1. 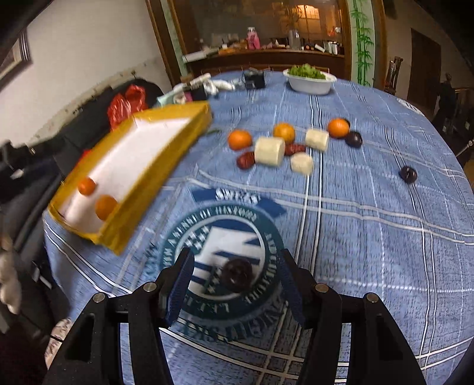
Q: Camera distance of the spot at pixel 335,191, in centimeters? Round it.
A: Around 18 cm.
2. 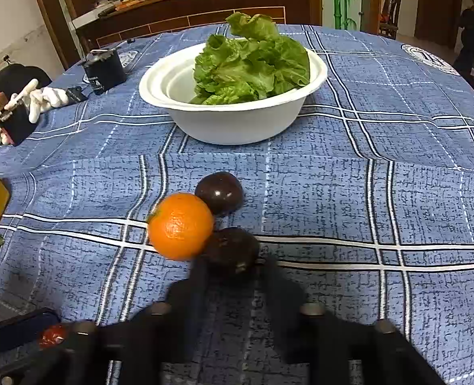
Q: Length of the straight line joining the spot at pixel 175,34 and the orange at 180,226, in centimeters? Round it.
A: Around 46 cm.
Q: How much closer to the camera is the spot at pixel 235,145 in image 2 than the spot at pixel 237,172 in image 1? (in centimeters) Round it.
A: 4 cm.
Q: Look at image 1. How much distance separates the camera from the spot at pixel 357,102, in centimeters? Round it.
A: Around 34 cm.
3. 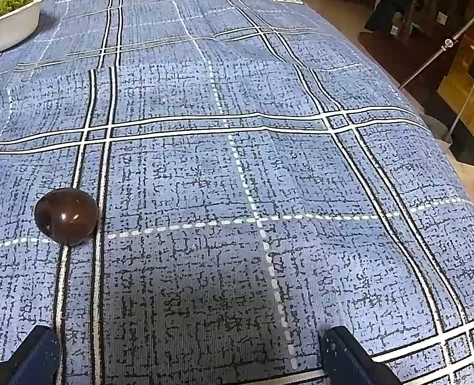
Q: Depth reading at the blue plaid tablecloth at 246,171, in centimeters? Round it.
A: Around 17 cm.
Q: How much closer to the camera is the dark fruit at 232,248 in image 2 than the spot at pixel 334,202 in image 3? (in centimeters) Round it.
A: 4 cm.
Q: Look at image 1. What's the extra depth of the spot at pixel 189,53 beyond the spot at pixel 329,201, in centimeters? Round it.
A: Around 90 cm.
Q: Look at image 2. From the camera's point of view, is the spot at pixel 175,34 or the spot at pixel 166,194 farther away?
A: The spot at pixel 175,34.
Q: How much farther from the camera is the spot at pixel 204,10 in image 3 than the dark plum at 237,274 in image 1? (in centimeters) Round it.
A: 22 cm.
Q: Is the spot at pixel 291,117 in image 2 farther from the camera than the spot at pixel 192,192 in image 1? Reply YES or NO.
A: NO.
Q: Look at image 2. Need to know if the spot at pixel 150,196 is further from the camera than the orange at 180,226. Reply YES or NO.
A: YES.
